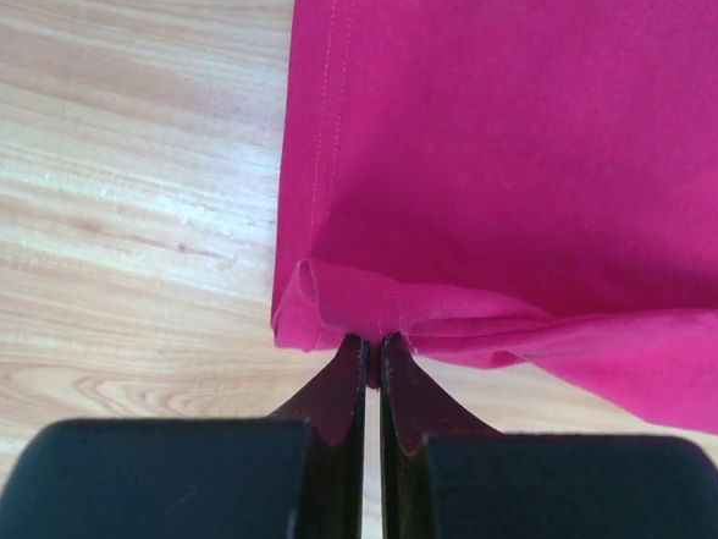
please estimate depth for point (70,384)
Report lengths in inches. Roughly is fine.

9

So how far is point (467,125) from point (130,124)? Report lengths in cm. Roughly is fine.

13

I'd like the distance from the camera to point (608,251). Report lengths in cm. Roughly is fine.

20

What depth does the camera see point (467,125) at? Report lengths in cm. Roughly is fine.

18

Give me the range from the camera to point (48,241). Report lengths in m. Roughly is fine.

0.20

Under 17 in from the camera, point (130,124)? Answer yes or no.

yes

